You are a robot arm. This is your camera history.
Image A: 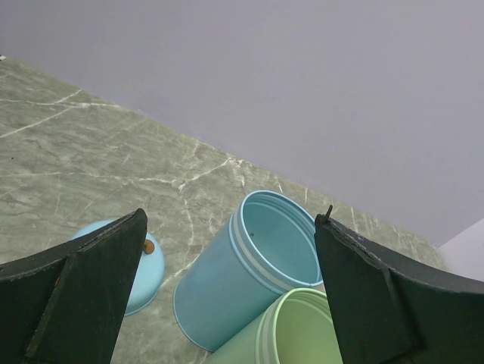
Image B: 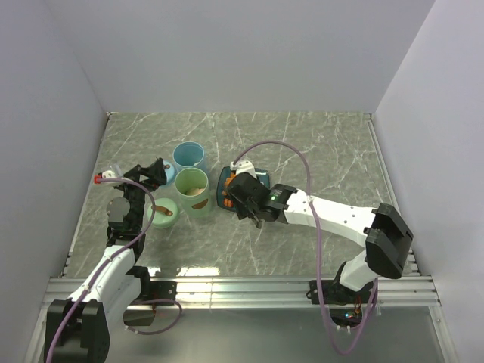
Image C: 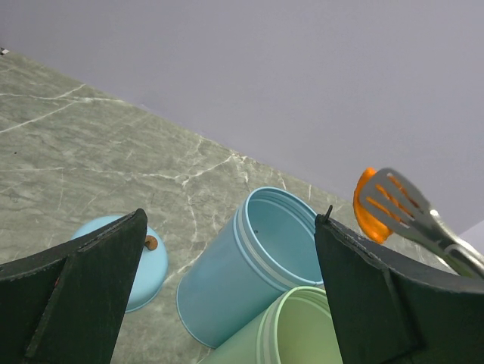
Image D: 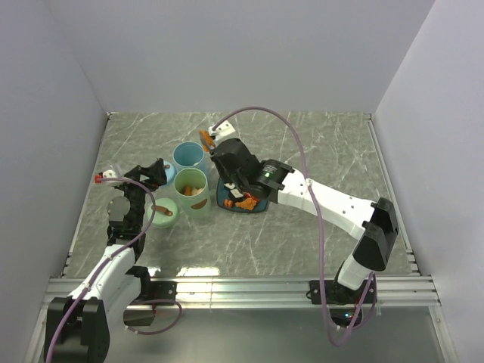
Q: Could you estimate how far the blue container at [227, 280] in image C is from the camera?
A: approximately 268 mm
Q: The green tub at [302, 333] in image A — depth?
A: approximately 272 mm
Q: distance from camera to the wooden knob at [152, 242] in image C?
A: approximately 336 mm
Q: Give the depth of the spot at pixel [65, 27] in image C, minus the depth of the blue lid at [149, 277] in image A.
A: 143 mm
